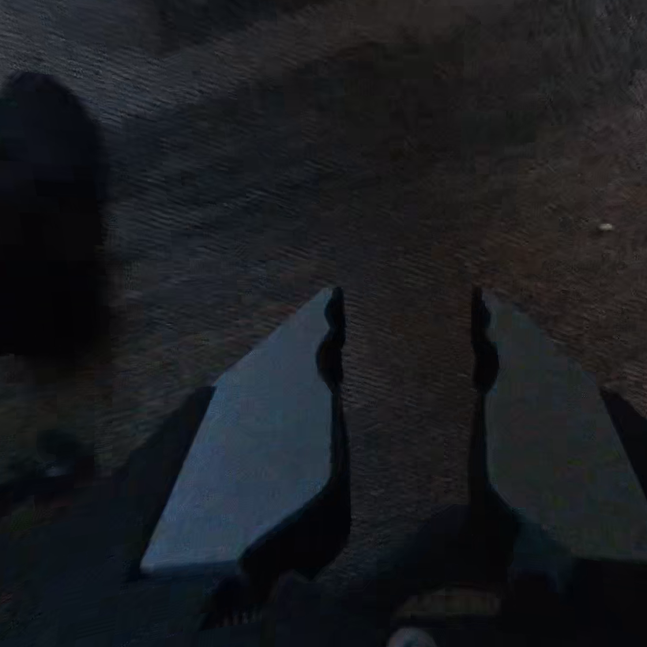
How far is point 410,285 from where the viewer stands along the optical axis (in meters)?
0.504

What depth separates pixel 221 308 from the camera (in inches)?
21.62

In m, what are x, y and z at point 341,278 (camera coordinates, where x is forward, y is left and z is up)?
(0.524, -0.028, 0.049)

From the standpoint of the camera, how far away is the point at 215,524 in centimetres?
7.1

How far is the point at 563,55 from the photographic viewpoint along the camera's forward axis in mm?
497

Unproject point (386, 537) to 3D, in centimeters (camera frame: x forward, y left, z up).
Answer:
(48.6, -7.3, -23.1)

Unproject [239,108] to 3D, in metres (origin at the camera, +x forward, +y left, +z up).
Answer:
(0.555, 0.084, 0.238)

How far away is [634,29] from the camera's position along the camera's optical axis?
0.483m

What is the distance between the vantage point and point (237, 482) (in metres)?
0.077

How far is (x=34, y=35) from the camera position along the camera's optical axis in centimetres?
59.5

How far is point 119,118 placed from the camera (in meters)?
0.576

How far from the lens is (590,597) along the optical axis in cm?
5.5
